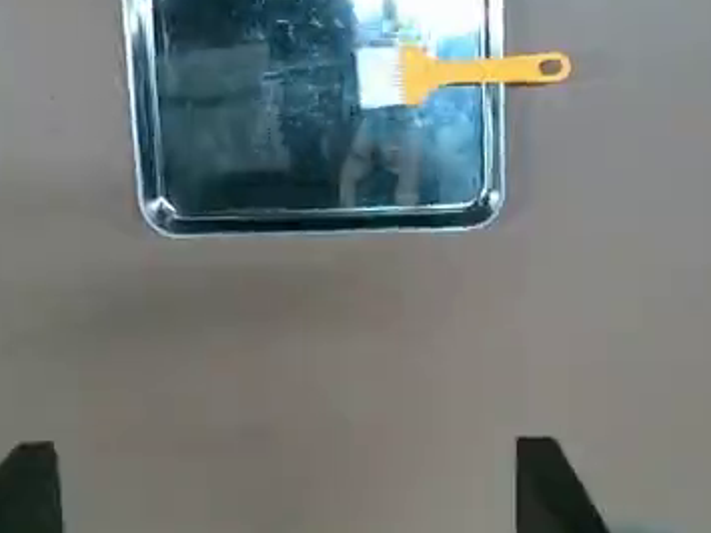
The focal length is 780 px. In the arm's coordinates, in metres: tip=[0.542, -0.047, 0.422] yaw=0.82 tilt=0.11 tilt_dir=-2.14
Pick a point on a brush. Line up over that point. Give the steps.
Brush: at (399, 73)
Going straight down, the gripper lands at: (387, 168)
Error right in the picture ≈ 0.009 m
Error up in the picture ≈ 0.068 m
Picture right, in the arm's axes = (cos(yaw), sin(yaw)) = (cos(0.82), sin(0.82)) = (0.682, 0.731)
Picture up, in the arm's axes = (-sin(yaw), cos(yaw)) = (-0.731, 0.682)
Move = error right × picture right + error up × picture up = 0.009 × (0.682, 0.731) + 0.068 × (-0.731, 0.682) = (-0.044, 0.053) m
Goal = tip + move = (0.542, -0.047) + (-0.044, 0.053) = (0.498, 0.006) m
Distance to move = √((-0.044)² + 0.053²) = 0.069 m
Already lined up (within 0.02 m)? 0.069 ≥ 0.02, so no
